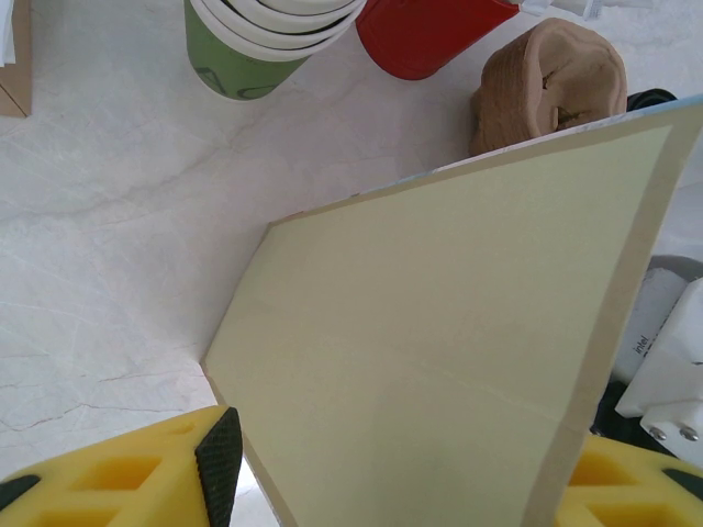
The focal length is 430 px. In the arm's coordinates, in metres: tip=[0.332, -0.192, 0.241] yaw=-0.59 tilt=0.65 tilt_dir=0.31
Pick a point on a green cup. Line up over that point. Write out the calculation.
Green cup: pixel (243, 70)
Spot straight below the gripper: (348, 428)
Gap right in the picture ≈ 0.008 m (as if seen from straight overhead; perspective puts the point's pixel left of the landing spot)
Gap up in the picture ≈ 0.146 m
Picture right, in the arm's axes = (cos(yaw), sin(yaw)) = (cos(-0.59), sin(-0.59)) = (0.831, -0.556)
Picture up, in the arm's axes = (-sin(yaw), cos(yaw)) = (0.556, 0.831)
Move = gap right × picture right + gap up × picture up = 0.008 × (0.831, -0.556) + 0.146 × (0.556, 0.831) = (0.088, 0.117) m
New position = tip + move = (0.332, -0.192) + (0.088, 0.117) = (0.420, -0.075) m
Distance to move = √(0.088² + 0.117²) = 0.146 m
Lined up to begin with (within 0.02 m)? 0.146 ≥ 0.02, so no
